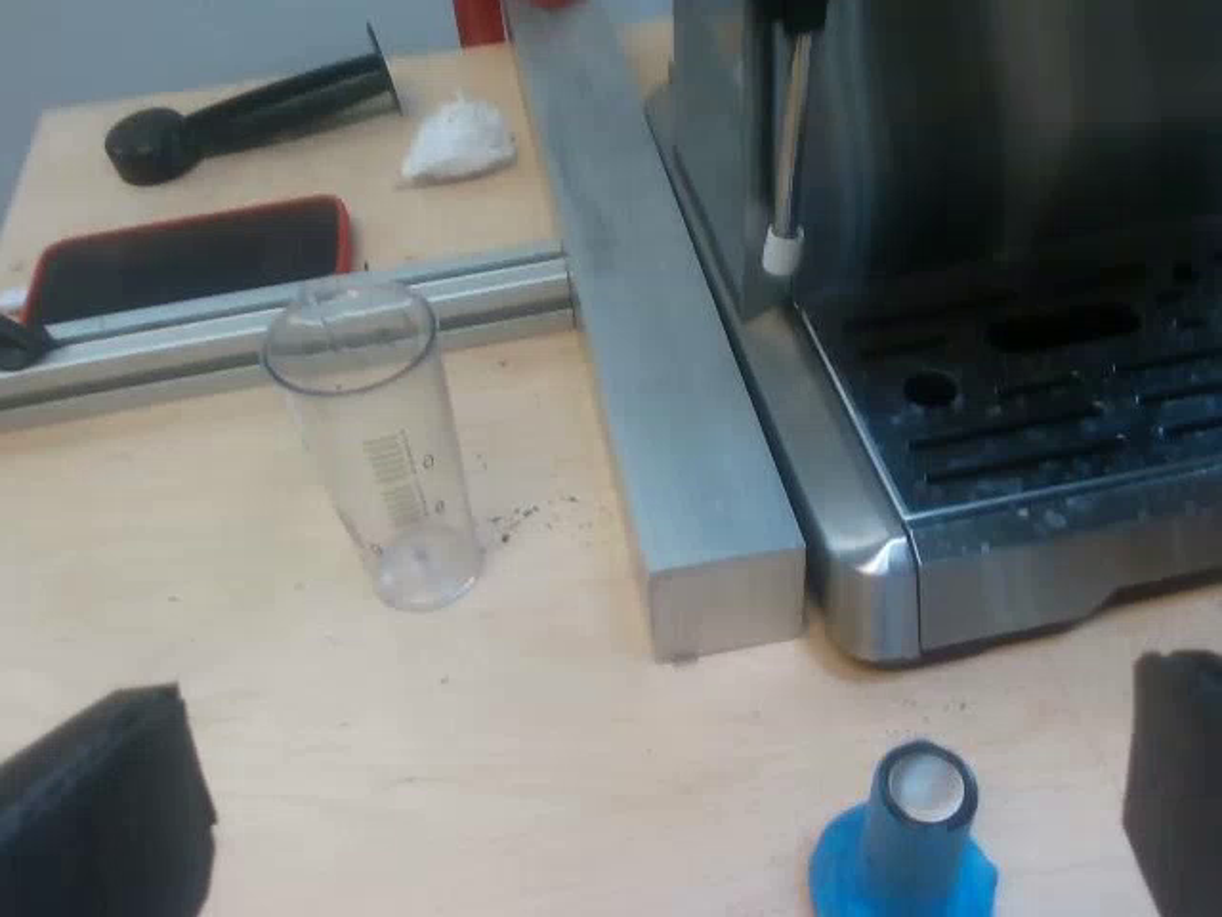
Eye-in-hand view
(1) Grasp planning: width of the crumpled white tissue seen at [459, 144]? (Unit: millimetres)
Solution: Probably around 52 millimetres.
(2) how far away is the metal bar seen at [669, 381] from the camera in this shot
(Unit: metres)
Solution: It's about 0.415 metres away.
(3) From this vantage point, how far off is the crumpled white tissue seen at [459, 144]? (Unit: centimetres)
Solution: The depth is 59.6 centimetres.
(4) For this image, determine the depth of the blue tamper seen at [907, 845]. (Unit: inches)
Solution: That's 11.1 inches.
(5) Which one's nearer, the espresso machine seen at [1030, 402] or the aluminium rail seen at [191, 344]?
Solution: It's the espresso machine.
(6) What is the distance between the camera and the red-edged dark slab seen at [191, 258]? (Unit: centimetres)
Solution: Maybe 55.9 centimetres.
